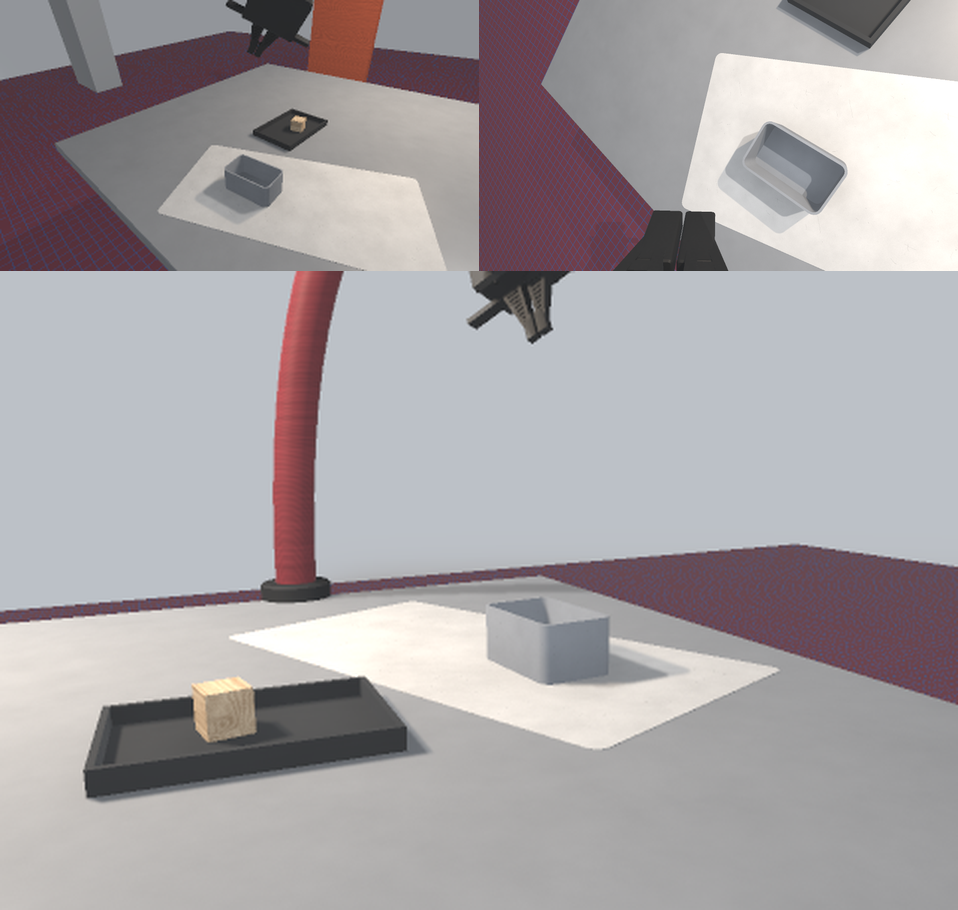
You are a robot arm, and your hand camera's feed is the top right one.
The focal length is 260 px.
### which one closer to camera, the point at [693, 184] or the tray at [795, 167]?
The tray at [795, 167] is the nearer one.

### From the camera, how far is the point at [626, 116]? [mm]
483 mm from the camera.

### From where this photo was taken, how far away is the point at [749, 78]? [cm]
The camera is 38.0 cm from the point at [749, 78].

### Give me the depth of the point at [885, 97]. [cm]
30.6 cm, roughly.

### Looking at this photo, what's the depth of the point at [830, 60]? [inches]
I'd estimate 13.1 in.

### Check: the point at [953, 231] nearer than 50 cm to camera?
yes

